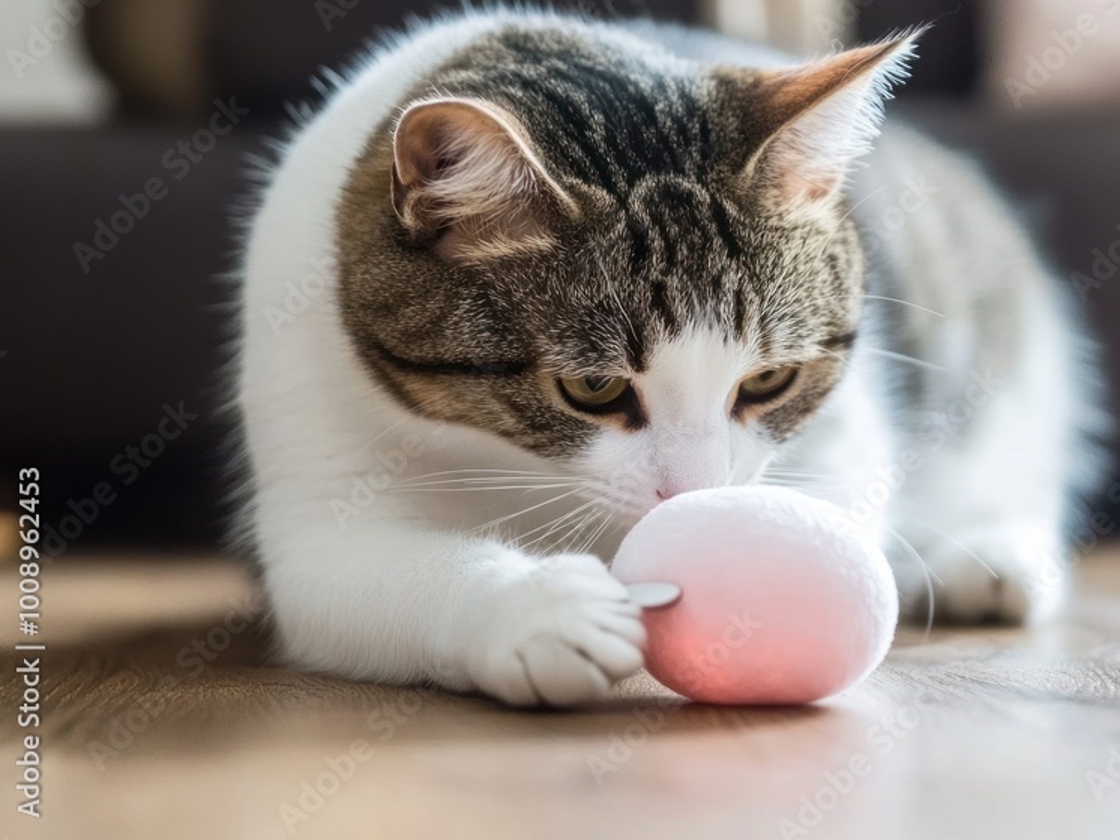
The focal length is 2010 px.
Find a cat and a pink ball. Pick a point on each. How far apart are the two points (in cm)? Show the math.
Cat: at (632, 345), depth ≈ 43.2 cm
Pink ball: at (761, 597), depth ≈ 40.0 cm
Offset across the image ≈ 5.8 cm
Depth offset = 43.2 - 40.0 = 3.2 cm
Straight-line distance = √(offset across the image² + depth offset²) = √(5.8² + 3.2²) = 6.6 cm
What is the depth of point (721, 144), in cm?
46.8
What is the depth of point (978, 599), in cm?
54.3
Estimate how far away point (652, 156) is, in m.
0.462
